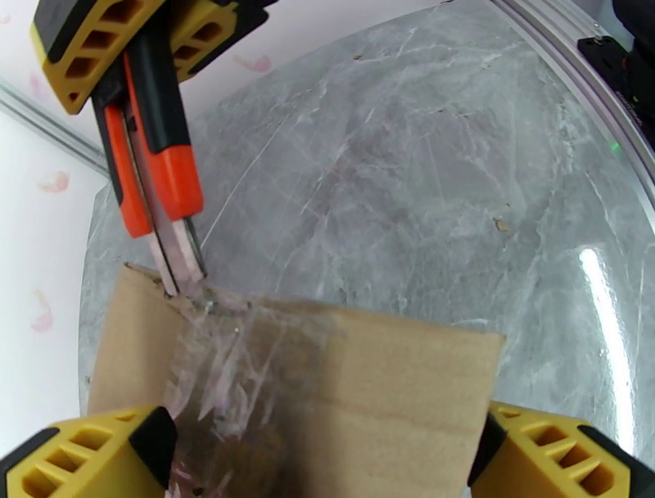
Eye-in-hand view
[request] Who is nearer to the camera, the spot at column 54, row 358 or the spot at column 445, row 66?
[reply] spot at column 445, row 66
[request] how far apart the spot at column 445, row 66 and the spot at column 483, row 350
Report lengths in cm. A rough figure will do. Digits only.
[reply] 32
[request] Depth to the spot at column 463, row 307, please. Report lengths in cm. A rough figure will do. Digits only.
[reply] 22
